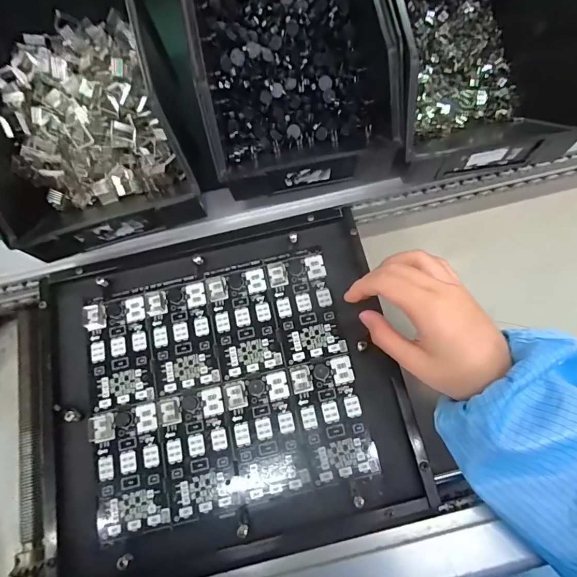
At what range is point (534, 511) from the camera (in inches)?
8.75

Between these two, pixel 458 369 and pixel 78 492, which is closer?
pixel 458 369

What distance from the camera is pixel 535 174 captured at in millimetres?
388

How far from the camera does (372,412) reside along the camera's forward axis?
0.303 m

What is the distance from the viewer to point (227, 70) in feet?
1.185

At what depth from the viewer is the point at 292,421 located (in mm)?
308

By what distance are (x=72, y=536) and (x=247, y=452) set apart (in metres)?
0.145

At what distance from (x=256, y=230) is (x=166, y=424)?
0.195 meters

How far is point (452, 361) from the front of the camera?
230 mm

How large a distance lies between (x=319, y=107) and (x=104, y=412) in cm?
33.7

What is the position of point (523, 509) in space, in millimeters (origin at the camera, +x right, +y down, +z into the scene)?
(152, 143, 224)

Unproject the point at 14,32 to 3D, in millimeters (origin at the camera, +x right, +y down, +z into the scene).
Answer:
(-258, -241, 404)

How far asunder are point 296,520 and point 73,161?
13.69 inches

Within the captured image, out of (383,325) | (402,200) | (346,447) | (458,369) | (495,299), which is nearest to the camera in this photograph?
(458,369)

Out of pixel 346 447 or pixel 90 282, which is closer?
pixel 346 447

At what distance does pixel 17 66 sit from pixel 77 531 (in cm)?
40.0

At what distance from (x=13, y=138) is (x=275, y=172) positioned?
0.233 meters

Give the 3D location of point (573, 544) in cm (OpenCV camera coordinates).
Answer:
(18.1, 16.2, 21.6)

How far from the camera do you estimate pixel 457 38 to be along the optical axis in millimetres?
403

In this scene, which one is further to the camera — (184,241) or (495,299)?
(495,299)

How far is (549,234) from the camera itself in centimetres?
46.1

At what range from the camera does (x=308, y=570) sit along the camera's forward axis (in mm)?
261

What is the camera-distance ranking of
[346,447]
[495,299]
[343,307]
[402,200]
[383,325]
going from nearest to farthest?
[383,325]
[346,447]
[343,307]
[402,200]
[495,299]
